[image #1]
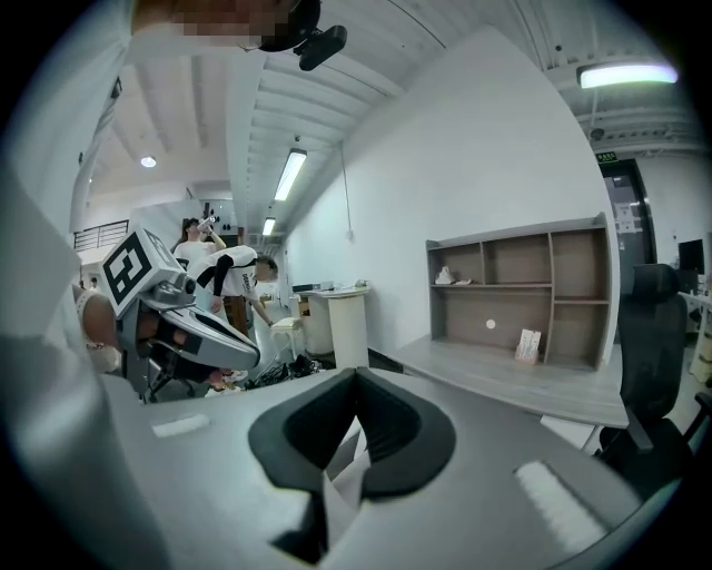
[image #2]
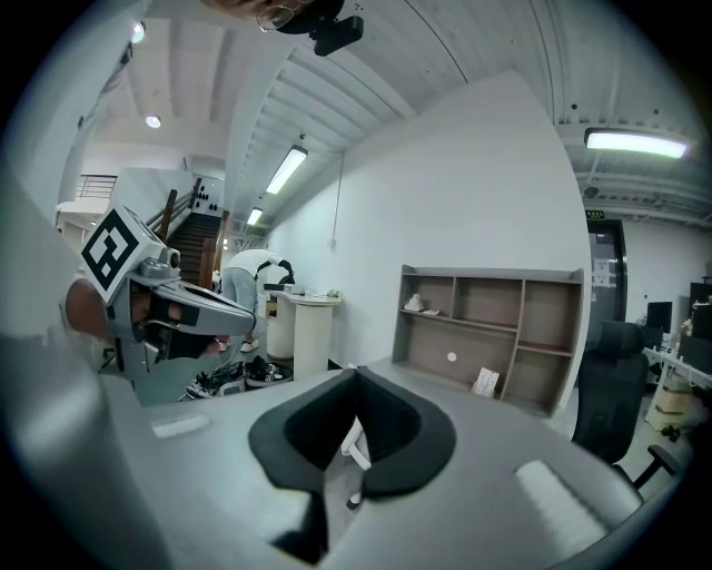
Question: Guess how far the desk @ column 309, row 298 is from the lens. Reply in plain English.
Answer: 127 cm from the camera.

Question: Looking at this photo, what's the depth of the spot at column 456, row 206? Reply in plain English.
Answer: 85 cm or so.

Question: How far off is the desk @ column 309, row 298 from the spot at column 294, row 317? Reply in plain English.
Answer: About 59 cm apart.

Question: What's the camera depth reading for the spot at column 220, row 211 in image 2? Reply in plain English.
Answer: Close to 564 cm.

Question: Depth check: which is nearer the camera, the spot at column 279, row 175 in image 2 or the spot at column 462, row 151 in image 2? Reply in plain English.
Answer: the spot at column 462, row 151 in image 2

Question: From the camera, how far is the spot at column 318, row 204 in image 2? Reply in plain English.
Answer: I'd estimate 219 cm.

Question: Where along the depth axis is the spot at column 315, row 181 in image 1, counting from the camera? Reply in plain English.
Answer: It's roughly 253 cm from the lens.

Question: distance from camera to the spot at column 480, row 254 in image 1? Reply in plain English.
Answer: I'd say 78 cm.

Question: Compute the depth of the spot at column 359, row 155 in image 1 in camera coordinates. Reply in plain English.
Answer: Depth: 151 cm.

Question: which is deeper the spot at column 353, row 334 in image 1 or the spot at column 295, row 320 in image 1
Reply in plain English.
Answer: I'd go with the spot at column 295, row 320 in image 1.

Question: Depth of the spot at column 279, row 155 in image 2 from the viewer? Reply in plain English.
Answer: Somewhere near 191 cm.

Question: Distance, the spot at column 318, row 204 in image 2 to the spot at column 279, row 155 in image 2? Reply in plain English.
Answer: Straight line: 95 cm.

